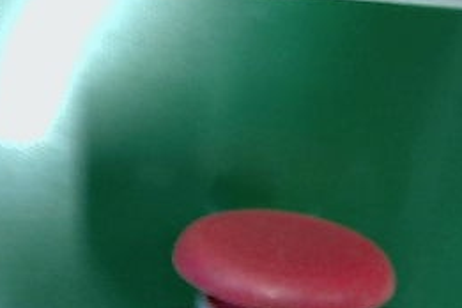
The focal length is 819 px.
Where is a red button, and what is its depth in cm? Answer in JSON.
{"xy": [282, 268], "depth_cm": 14.8}
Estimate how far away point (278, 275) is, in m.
0.15
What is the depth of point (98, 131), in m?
0.17
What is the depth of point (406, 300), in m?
0.18
